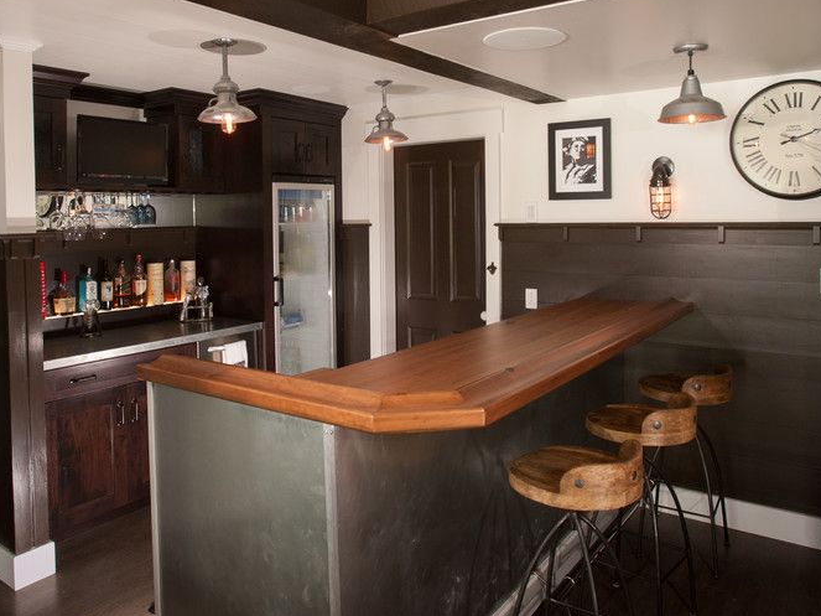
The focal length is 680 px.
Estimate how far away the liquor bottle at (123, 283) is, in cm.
418.8
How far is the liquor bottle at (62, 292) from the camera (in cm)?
386.5
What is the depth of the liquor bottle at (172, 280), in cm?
447.3
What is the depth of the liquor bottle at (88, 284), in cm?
398.0
